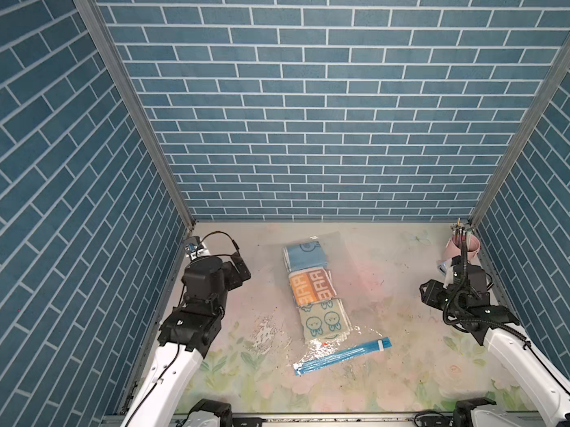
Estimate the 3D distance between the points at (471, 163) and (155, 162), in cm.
110.8
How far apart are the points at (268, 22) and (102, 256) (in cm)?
72.7
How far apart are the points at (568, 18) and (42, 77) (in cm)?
121.2
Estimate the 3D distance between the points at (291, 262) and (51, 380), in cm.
68.3
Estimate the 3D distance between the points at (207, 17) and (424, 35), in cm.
54.4
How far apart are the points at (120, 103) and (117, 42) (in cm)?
14.9
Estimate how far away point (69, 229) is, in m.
0.670
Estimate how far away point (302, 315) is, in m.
0.948
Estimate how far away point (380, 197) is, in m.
1.190
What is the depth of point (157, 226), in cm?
104.6
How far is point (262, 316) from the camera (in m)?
0.964
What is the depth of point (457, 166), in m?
1.068
